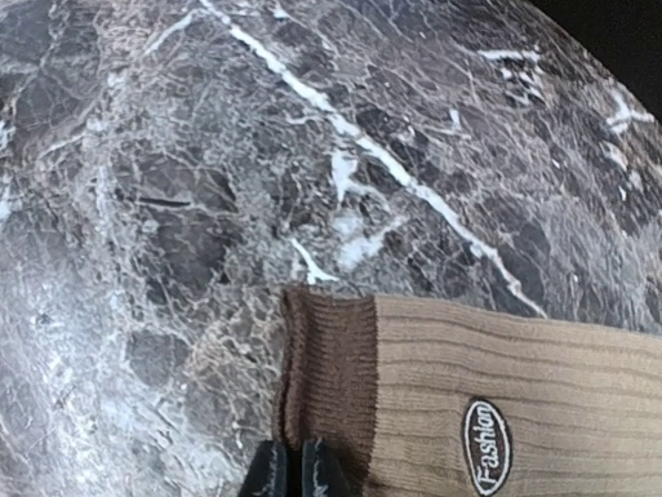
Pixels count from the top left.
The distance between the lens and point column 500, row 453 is 0.10 meters.
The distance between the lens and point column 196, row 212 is 0.13 meters.
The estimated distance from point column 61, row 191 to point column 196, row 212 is 0.05 meters.
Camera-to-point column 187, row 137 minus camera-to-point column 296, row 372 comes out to 0.03 meters.
